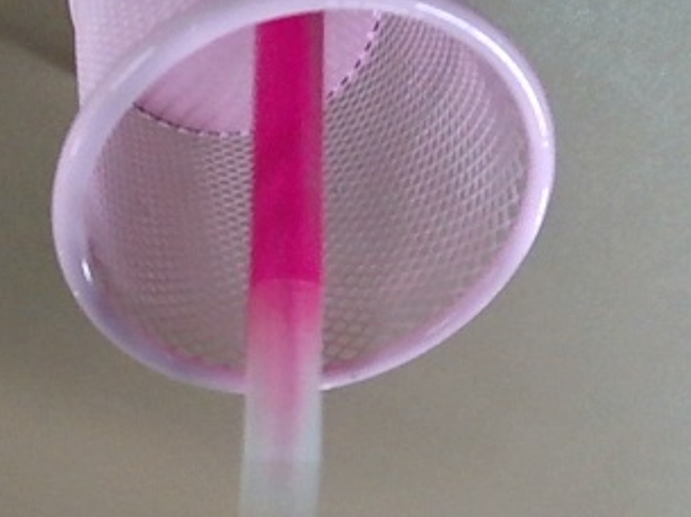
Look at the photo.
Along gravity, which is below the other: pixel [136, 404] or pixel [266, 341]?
Pixel [136, 404] is lower.
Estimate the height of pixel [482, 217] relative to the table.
It's 84 millimetres up.
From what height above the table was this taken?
The camera is at 213 millimetres.
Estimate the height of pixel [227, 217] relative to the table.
It's 41 millimetres up.
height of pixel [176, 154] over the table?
It's 16 millimetres up.
